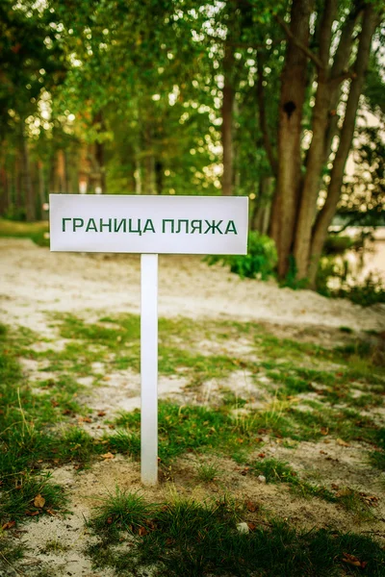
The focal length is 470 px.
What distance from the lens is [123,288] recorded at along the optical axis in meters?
9.62

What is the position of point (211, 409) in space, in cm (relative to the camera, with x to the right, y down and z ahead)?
(18, 113, 438)

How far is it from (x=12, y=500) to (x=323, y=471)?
2144 mm

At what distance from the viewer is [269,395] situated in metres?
4.80

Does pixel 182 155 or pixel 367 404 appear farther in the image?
pixel 182 155

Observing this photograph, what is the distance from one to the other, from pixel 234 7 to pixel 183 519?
1051 cm

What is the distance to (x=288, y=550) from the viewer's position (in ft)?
8.32

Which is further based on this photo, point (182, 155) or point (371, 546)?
point (182, 155)

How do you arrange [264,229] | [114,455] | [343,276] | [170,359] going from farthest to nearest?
[264,229] → [343,276] → [170,359] → [114,455]

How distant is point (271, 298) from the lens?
9.77 m

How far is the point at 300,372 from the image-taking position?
5.53 meters

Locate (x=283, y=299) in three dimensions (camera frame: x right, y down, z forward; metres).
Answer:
(1.90, 0.23, 9.77)

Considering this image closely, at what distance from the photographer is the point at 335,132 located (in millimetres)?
11500

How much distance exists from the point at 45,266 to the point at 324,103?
24.6 feet

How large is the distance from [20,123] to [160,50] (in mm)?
14831

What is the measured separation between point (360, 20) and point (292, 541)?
42.9 feet

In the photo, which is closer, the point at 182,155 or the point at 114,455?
the point at 114,455

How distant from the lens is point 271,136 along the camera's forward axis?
52.4 ft

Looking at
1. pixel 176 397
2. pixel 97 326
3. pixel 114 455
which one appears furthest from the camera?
pixel 97 326

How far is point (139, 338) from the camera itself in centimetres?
645

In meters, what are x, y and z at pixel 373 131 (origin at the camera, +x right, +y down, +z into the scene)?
(4.82, -4.18, 12.41)

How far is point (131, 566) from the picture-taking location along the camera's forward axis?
2.41m

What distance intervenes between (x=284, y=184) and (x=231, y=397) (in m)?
7.30
